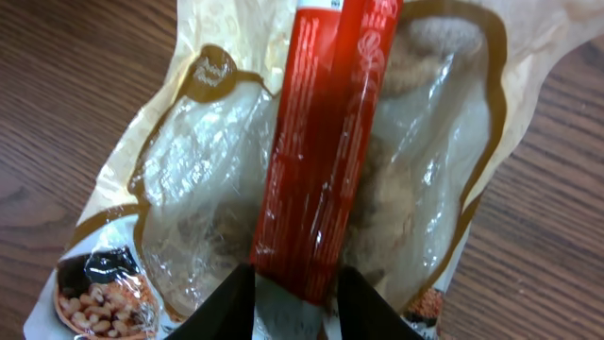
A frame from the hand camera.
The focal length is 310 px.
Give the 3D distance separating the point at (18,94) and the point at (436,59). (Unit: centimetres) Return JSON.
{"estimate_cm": 19.6}
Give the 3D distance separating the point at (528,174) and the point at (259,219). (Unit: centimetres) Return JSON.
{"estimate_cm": 9.8}
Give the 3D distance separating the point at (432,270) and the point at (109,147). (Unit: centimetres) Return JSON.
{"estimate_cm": 14.9}
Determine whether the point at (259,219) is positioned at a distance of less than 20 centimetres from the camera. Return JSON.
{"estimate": true}
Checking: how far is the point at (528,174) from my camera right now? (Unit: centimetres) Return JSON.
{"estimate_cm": 11.0}
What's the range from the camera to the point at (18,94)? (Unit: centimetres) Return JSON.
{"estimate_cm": 15.5}
